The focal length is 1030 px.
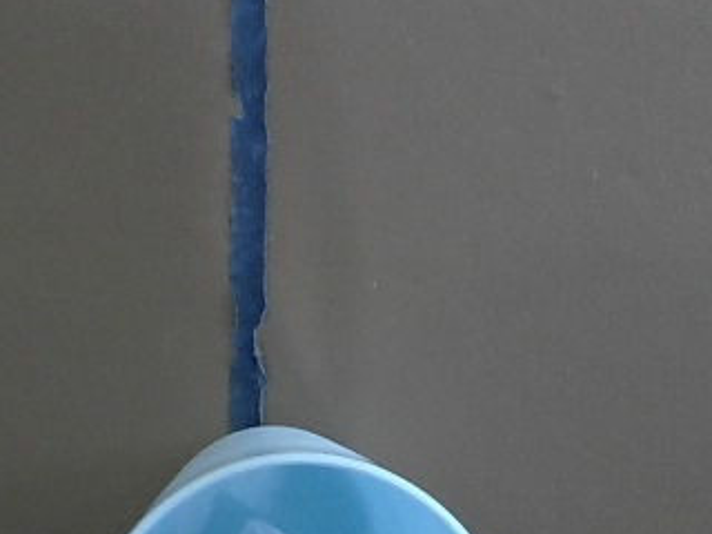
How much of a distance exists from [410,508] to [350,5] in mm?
127

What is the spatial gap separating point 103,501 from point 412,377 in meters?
0.085

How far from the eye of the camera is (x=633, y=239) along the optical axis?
0.275m

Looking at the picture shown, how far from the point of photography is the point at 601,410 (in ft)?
0.903

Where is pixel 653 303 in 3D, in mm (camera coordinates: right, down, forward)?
(75, 9, 276)

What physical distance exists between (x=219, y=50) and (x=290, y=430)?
0.323 ft

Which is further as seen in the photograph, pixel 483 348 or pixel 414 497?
pixel 483 348

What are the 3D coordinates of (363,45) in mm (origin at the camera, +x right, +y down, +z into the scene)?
(2, -57, 265)

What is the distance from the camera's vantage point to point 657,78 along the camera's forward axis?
10.81 inches

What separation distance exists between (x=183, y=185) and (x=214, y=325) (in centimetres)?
3.7

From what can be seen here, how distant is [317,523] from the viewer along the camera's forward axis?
0.260m

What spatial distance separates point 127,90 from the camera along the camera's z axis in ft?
0.845

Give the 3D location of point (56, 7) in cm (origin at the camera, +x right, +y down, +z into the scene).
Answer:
(-7.7, -6.7, 25.5)

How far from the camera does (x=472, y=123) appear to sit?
0.269m

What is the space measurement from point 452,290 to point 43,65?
120 mm

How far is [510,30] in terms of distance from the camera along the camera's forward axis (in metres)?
0.269

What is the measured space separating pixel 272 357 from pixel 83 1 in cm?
10.4

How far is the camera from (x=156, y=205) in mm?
259

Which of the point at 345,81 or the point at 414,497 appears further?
the point at 345,81

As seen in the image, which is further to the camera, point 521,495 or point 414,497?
point 521,495

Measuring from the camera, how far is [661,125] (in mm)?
275
